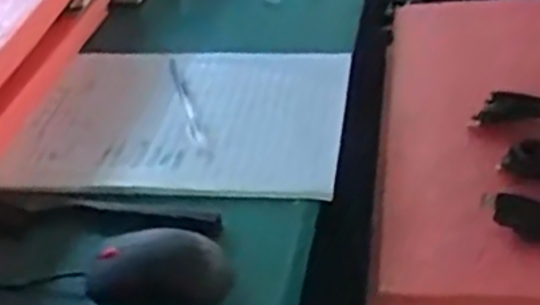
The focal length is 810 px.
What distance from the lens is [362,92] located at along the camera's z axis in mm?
992

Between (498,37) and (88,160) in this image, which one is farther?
(498,37)

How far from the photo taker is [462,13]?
86.5 cm

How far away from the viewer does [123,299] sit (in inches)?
21.79

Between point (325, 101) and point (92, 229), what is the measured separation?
0.250 meters

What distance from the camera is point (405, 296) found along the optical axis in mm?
567

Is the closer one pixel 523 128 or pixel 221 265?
pixel 221 265

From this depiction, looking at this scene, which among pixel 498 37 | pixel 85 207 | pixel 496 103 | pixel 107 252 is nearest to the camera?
pixel 107 252

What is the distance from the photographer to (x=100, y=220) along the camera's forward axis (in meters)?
0.610

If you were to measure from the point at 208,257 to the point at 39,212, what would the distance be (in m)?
0.147

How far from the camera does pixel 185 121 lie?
69.9 centimetres

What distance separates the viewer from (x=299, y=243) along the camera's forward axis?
1.943 feet

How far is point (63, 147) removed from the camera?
68.6 centimetres

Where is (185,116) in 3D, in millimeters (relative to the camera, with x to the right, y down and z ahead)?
(-72, -31, 705)

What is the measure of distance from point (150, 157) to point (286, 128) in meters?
0.120

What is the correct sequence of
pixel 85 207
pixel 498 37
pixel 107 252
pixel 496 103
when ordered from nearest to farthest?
pixel 107 252 < pixel 85 207 < pixel 496 103 < pixel 498 37

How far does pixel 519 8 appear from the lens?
2.841 ft

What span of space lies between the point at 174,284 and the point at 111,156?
15.5 cm

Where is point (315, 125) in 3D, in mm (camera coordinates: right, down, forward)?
(41, -24, 721)

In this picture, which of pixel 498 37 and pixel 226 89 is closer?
pixel 226 89

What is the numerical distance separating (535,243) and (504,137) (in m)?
0.119

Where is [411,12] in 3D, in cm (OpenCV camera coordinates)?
(15.4, -15.1, 88.0)

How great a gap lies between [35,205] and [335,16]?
495 mm
